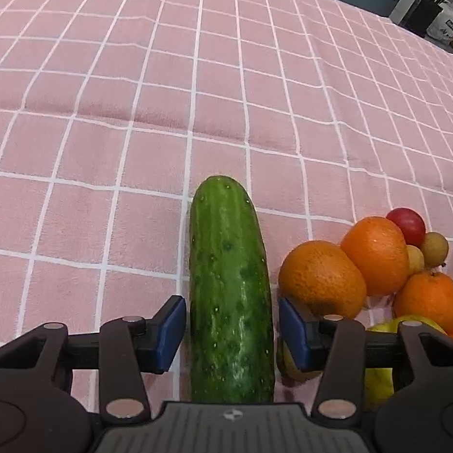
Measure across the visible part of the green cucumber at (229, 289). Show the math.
True size ≈ 3.6 cm
Edges: (188, 290), (270, 289)
Apparent size = √((270 - 188)² + (290 - 289)²) = 82 px
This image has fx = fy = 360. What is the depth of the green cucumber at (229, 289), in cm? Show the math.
Distance = focal length · true size / apparent size = 360 · 3.6 / 82 = 15.8 cm
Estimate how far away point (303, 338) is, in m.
0.107
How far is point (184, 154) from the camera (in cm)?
22.3
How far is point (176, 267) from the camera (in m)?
0.186
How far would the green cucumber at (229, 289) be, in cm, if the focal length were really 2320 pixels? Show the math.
Distance = focal length · true size / apparent size = 2320 · 3.6 / 82 = 101.9 cm
